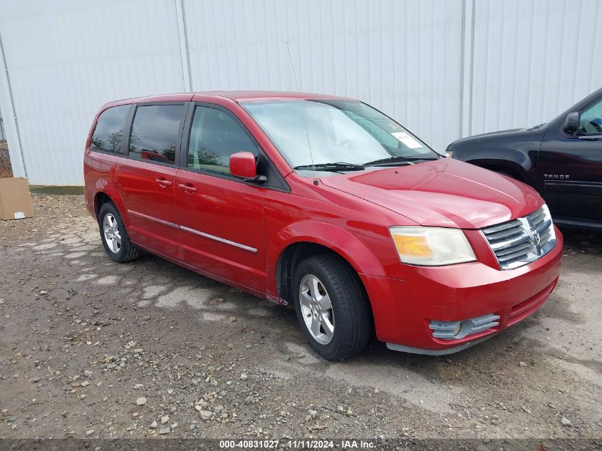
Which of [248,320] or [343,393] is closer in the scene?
[343,393]

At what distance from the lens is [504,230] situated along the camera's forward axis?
2.87 meters

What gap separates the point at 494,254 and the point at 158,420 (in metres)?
2.03

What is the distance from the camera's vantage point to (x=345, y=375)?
297cm

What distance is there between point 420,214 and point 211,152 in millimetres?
1838

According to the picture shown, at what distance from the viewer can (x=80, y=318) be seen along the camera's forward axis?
4.03 metres

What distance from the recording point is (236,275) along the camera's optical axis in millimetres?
3738

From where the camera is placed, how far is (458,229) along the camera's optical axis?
8.93 ft

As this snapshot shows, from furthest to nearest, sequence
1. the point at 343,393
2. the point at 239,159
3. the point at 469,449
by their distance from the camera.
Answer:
1. the point at 239,159
2. the point at 343,393
3. the point at 469,449

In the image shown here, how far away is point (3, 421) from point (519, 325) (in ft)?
10.7

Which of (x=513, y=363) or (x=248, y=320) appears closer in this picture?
(x=513, y=363)

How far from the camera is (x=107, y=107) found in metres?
5.43

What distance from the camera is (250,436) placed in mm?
2486

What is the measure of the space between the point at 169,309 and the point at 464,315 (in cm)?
245

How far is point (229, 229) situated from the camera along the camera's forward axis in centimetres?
365

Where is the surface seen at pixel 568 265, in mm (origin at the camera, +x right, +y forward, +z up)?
(2536, 4727, -379)

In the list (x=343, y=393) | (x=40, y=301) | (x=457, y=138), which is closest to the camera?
(x=343, y=393)

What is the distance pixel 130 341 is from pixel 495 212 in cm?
262

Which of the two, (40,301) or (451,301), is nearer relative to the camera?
(451,301)

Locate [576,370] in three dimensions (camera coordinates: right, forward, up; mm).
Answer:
(1619, 2924, -854)

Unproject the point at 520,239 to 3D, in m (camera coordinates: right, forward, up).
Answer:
(1.29, 2.94, -0.08)

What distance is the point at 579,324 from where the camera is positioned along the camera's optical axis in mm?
3502

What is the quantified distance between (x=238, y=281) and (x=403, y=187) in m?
1.45
